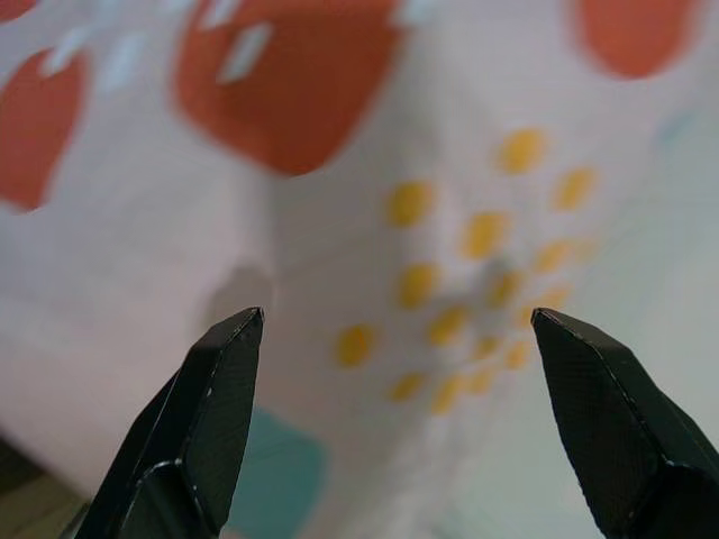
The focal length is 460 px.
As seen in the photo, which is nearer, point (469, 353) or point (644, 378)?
point (644, 378)

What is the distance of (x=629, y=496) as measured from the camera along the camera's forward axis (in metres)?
0.073

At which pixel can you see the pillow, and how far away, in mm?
(448, 226), 181 mm

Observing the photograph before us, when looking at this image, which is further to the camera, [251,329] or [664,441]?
[251,329]

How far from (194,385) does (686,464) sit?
0.251 feet

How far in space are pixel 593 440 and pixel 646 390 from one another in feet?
0.048

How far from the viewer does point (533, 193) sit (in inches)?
7.36

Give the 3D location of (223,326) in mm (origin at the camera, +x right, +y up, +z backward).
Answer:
(-30, -14, -100)

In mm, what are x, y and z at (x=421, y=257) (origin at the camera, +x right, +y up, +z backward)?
(25, 3, -182)

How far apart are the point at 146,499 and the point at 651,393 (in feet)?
0.266

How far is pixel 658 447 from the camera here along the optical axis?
0.067 metres

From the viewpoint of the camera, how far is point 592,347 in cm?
8.7

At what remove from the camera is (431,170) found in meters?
0.171

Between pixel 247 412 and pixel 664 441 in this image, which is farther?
pixel 247 412

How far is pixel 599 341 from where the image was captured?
0.089 meters

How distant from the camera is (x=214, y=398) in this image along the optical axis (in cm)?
7.8

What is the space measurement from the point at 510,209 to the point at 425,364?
7.6 centimetres

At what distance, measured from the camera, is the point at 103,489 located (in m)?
0.064
